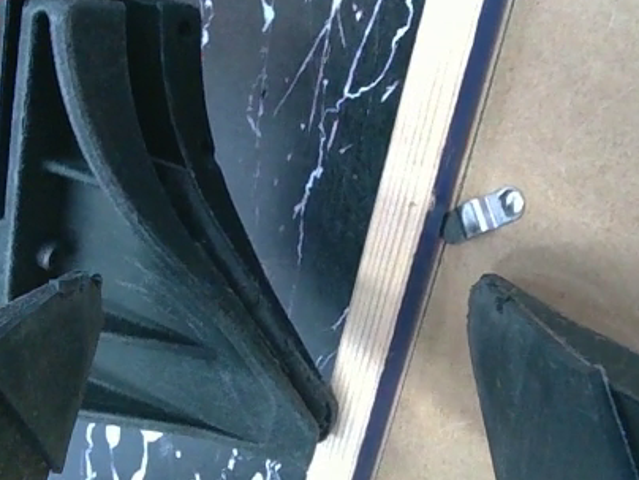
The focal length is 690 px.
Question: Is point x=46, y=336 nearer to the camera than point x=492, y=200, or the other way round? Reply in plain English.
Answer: Point x=46, y=336 is nearer.

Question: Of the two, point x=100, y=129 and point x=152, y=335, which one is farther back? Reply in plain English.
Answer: point x=152, y=335

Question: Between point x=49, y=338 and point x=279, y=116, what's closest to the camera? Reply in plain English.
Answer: Should be point x=49, y=338.

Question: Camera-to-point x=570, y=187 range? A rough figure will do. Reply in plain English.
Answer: The depth is 139 millimeters.

